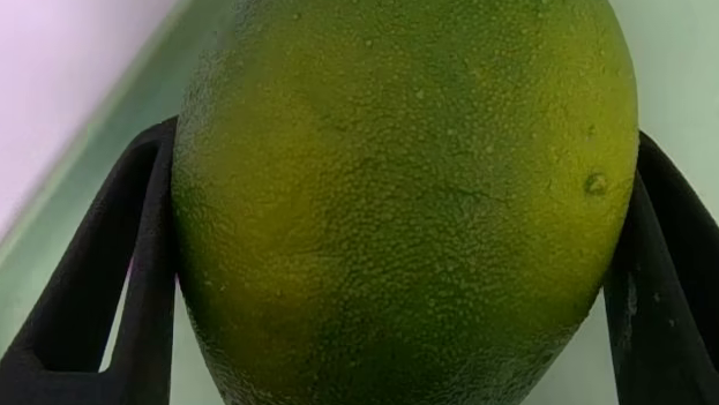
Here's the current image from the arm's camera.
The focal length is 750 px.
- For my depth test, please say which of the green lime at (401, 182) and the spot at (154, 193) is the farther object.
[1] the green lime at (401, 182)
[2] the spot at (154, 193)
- 2
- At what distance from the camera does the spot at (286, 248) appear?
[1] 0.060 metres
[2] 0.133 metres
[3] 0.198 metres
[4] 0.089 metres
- 4
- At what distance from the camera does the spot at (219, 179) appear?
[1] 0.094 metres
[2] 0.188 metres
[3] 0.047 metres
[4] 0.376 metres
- 1
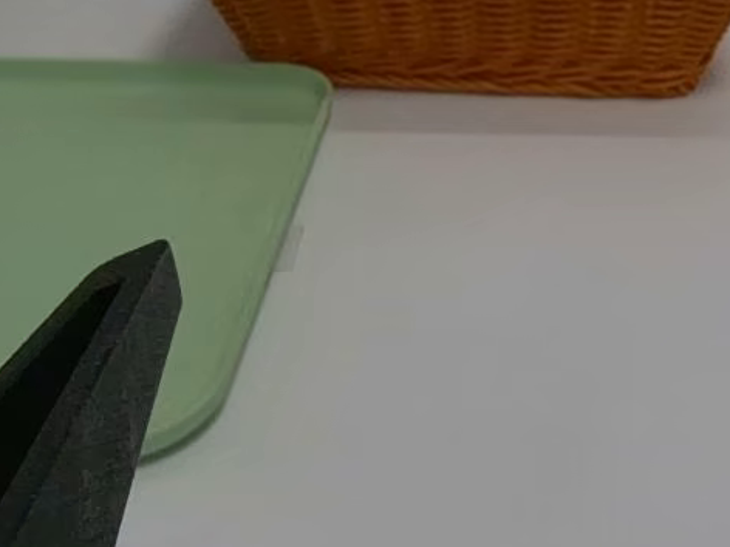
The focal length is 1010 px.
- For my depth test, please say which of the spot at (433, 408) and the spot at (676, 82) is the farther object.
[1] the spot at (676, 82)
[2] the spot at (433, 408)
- 1
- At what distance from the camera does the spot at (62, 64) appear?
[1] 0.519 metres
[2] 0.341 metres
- 1
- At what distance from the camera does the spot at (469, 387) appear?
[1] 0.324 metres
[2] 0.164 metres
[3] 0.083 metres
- 1
